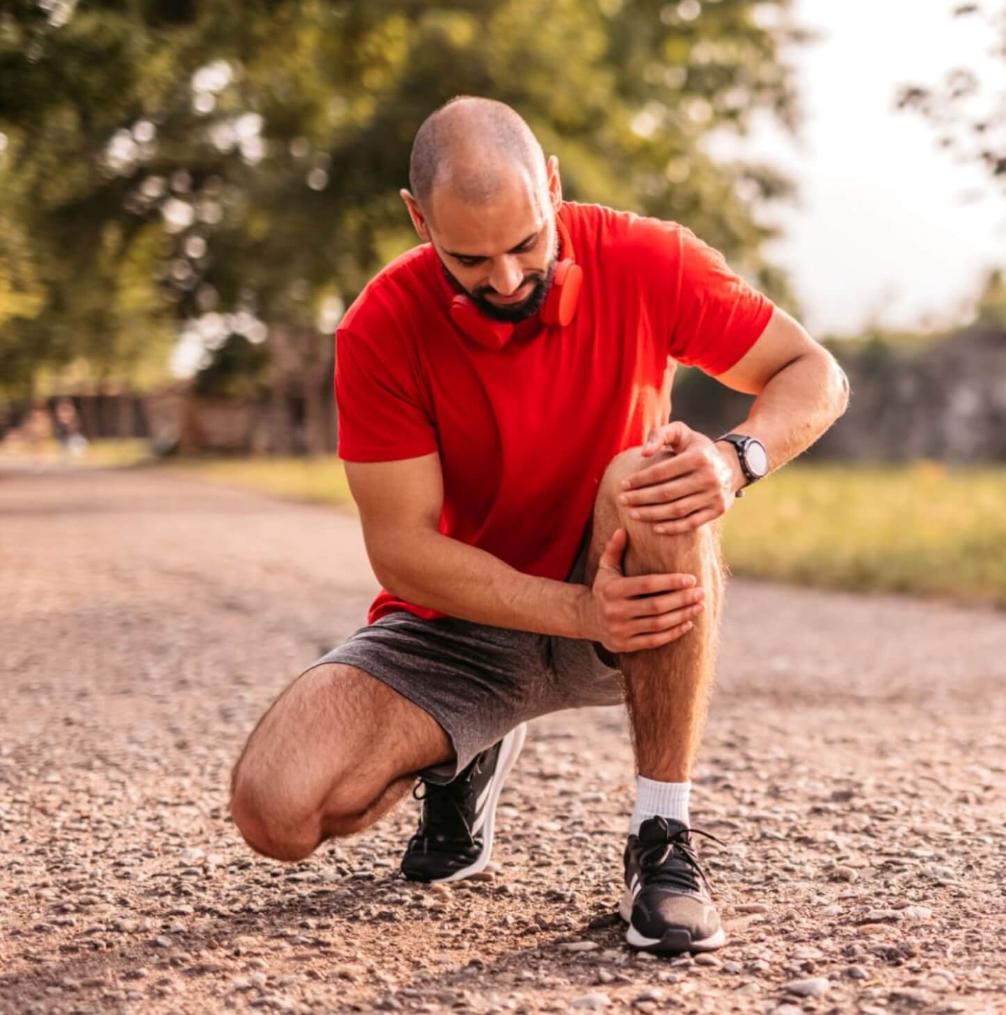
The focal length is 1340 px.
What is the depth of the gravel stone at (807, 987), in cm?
258.6
